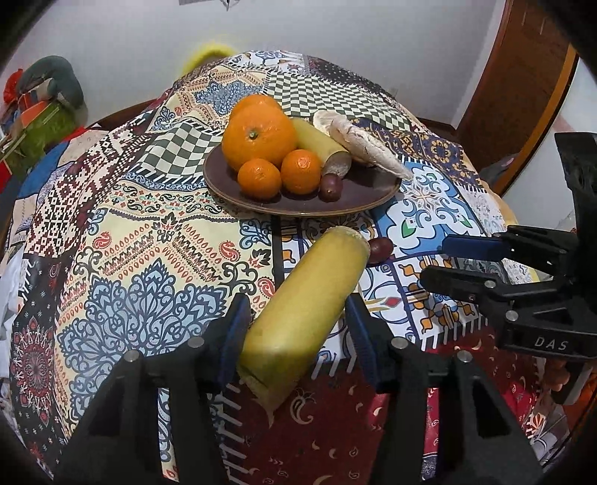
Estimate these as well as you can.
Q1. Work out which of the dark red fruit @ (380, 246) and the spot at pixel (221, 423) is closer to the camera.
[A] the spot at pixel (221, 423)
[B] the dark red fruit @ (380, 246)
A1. A

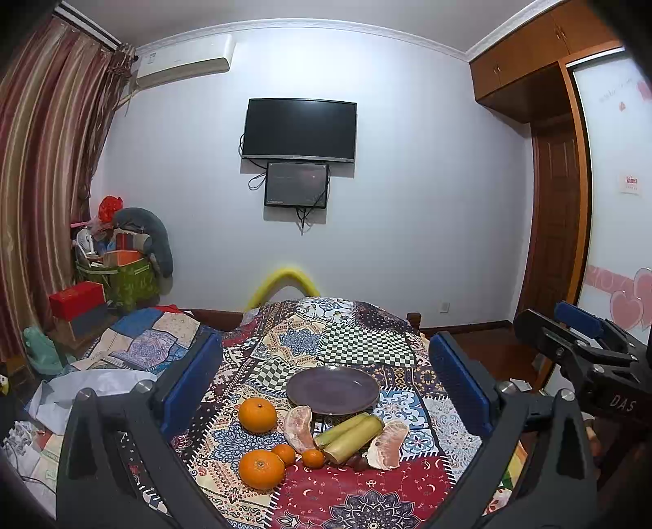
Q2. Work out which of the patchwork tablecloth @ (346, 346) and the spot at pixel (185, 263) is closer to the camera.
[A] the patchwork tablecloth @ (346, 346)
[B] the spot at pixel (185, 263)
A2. A

